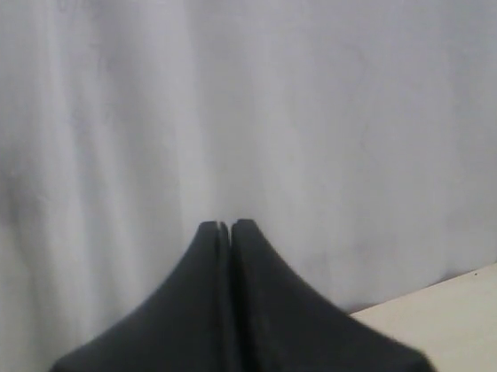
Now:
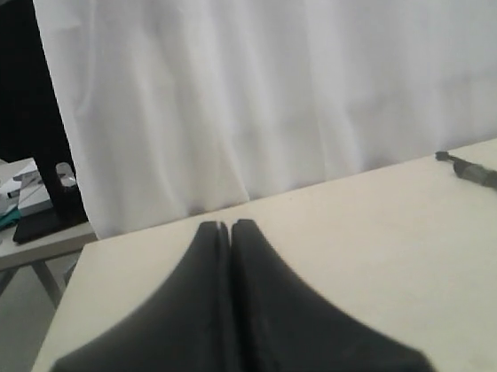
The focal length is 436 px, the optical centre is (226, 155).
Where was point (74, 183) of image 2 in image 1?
out of view
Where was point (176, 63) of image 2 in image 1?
[31, 254]
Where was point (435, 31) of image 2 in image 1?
[296, 217]
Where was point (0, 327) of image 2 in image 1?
out of view
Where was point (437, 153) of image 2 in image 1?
hidden
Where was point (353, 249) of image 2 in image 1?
out of view
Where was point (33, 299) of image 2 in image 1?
out of view
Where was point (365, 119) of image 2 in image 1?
hidden
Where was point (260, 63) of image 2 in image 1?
[129, 248]
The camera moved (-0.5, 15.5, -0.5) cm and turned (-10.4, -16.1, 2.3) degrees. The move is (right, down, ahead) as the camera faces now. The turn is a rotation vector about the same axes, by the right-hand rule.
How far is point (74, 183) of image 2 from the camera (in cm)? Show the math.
Match in image 1: out of view, so can't triangulate
Estimated depth ≈ 84.3 cm
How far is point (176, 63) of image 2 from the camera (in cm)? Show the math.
Match in image 1: (31, 254)
Lens distortion: small
Corrected for the turn = (31, 254) rotated by (10.4, 16.1, -2.3) degrees = (170, 173)
Parallax in y = 173 − 63 = 110 px
Pixels from centre = 173 − 155 = 18 px
Depth = (focal length × move down − pixels from centre × move ahead) ÷ parallax = (436 × 15.5 − 18 × (-0.5)) ÷ 110 = (6758 − (-9)) ÷ 110 = 6767 ÷ 110 = 61.5 cm
